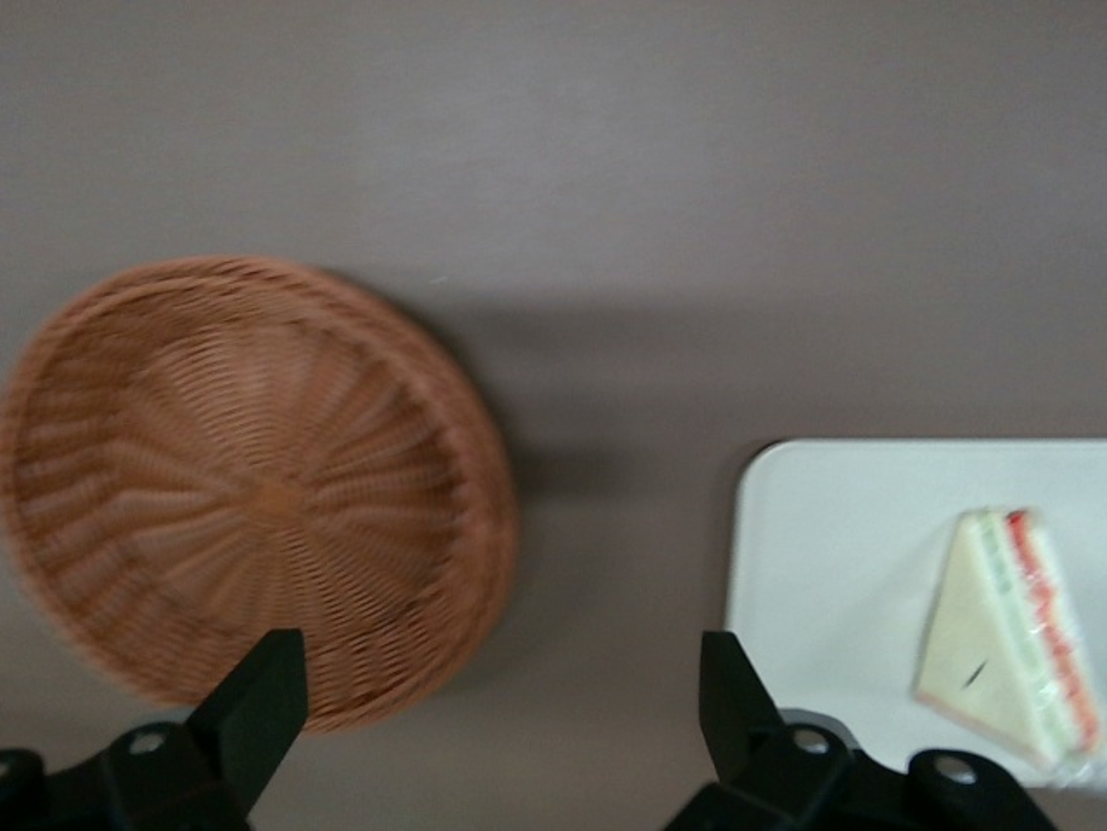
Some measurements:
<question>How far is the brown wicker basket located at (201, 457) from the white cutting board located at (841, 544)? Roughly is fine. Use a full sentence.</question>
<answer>Between the brown wicker basket located at (201, 457) and the white cutting board located at (841, 544), the distance is 41 centimeters.</answer>
